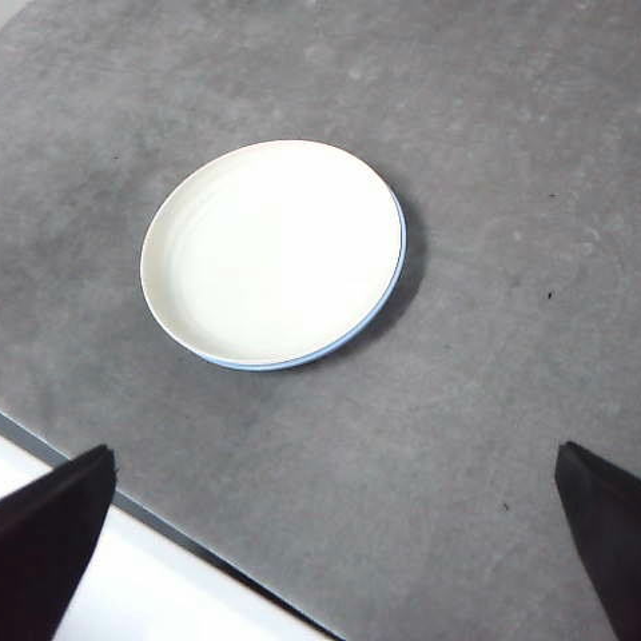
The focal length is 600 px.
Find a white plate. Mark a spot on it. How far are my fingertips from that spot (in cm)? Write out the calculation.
Where the fingertips would meet: at (340, 463), depth ≈ 12.3 cm
White plate: at (273, 254), depth ≈ 48.1 cm
Forward = object depth − fingertip depth = 48.1 − 12.3 = 35.8 cm
Right of the fingertips ≈ -5.1 cm
Down from the fingertips ≈ -8.1 cm
Distance = √(forward² + right² + down²) = √(35.8² + (-5.1)² + (-8.1)²) = 37.1 cm
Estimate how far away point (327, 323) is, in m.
0.436
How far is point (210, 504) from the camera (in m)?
0.402
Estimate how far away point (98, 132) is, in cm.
62.2
